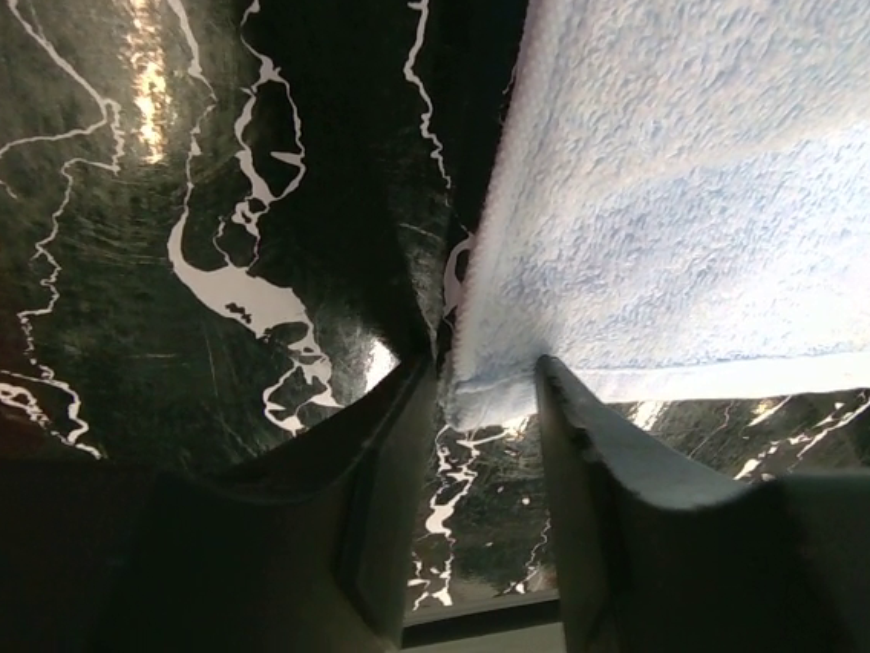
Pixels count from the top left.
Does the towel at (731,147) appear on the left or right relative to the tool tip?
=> Right.
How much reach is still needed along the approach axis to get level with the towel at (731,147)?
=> 2.2 cm.
